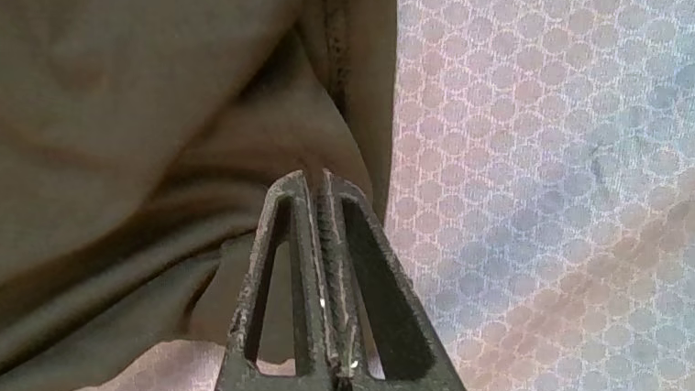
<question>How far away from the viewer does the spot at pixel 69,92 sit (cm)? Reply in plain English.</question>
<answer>Depth: 14.8 cm.</answer>
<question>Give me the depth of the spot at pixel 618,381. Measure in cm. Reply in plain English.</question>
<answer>Maybe 19.7 cm.</answer>
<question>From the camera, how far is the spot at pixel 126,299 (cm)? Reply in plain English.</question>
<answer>It's 16.2 cm away.</answer>
